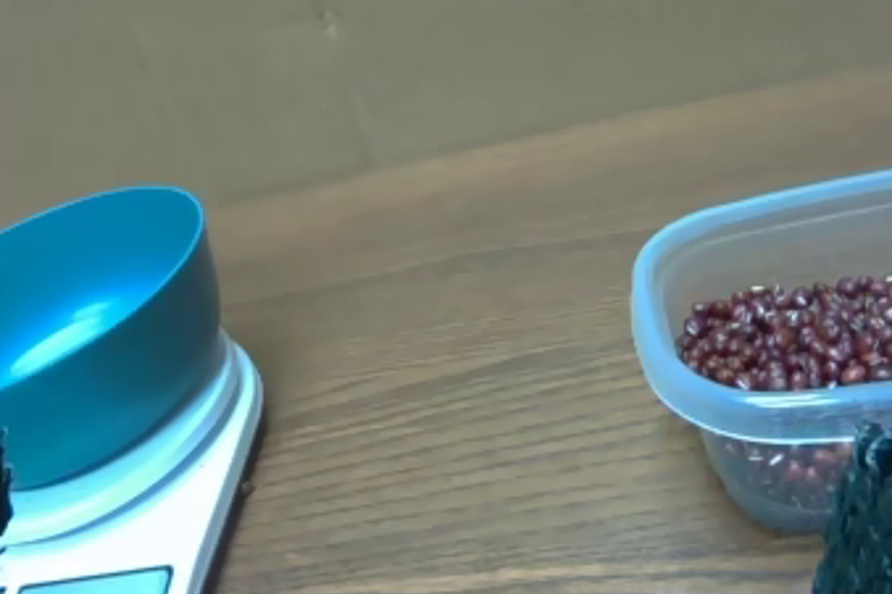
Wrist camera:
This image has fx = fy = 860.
Which way and how far, horizontally and vertically, to line the fingers up with the white scale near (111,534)?
Left: 12.6cm, down: 20.2cm.

how far ahead along the gripper direction is the white scale
Roughly 17.6cm.

Gripper needs to go left or right to reach the blue bowl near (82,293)?
Left.

How far does the TCP still need to travel forward to reach the level of the blue bowl?
Roughly 31.5cm.

